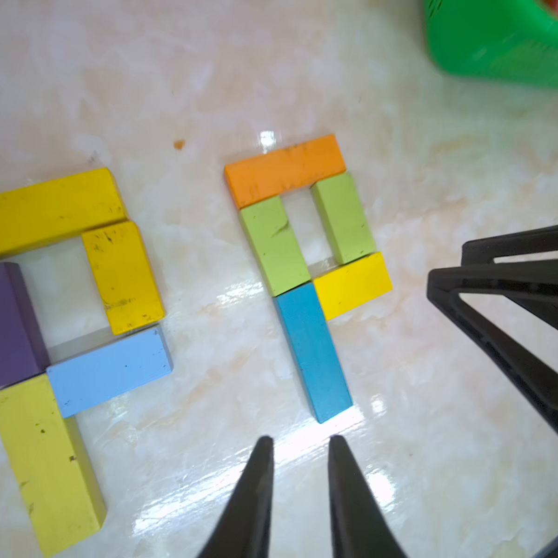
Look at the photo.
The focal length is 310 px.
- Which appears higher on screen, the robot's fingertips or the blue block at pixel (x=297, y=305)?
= the blue block at pixel (x=297, y=305)
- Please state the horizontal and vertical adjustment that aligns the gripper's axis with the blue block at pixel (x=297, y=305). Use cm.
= left by 0.4 / down by 2.9
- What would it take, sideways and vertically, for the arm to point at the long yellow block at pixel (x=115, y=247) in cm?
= left by 11.2 / up by 1.8
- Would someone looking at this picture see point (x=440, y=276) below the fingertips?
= no
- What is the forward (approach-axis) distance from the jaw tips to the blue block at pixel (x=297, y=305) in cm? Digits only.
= 12.4
